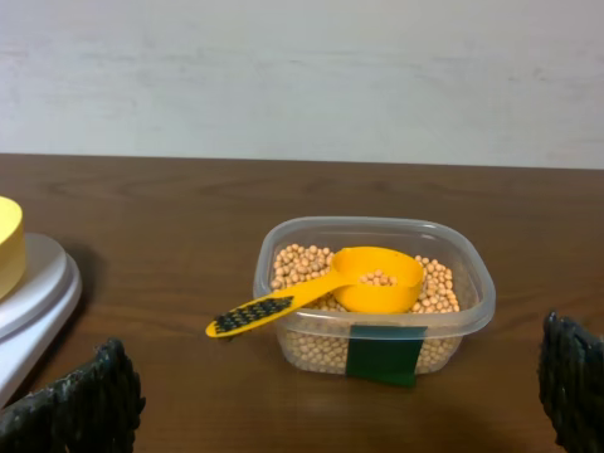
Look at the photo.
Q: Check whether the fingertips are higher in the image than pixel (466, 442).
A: Yep.
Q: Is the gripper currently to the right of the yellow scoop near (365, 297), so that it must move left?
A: nope
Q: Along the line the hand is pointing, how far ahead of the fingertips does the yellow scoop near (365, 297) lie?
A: 0.148 m forward.
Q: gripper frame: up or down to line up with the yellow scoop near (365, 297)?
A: Down.
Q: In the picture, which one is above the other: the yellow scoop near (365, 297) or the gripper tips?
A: The yellow scoop near (365, 297).
